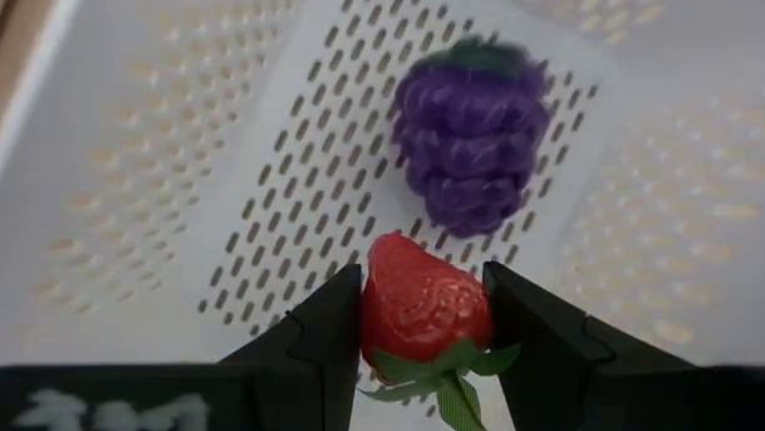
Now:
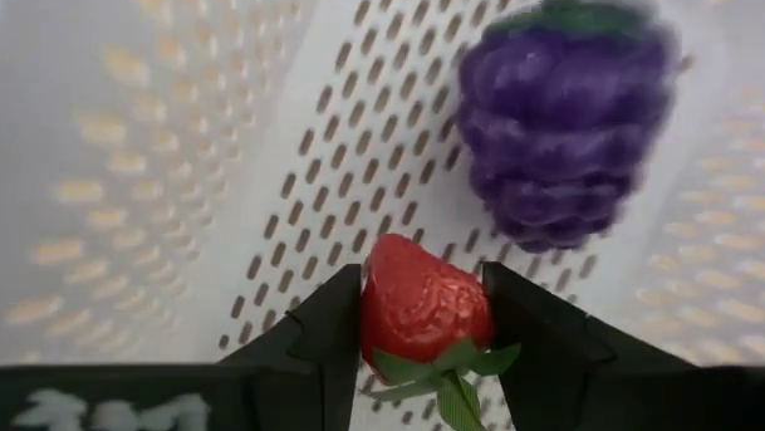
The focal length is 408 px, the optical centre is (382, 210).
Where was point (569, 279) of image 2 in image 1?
hidden
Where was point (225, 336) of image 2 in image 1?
[204, 300]
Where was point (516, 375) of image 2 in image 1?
on the gripper
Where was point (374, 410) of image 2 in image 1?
hidden
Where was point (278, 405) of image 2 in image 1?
on the gripper
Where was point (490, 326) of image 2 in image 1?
on the gripper
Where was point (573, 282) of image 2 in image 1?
hidden
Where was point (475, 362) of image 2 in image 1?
on the gripper
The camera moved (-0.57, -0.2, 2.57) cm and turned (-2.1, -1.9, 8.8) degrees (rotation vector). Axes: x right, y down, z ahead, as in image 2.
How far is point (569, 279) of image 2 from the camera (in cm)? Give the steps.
Same point in image 1: hidden, so can't triangulate
Depth by eye ≈ 13.5 cm
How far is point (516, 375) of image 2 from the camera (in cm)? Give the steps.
Same point in image 1: it moves with the camera, so can't triangulate
Depth by eye ≈ 8.1 cm
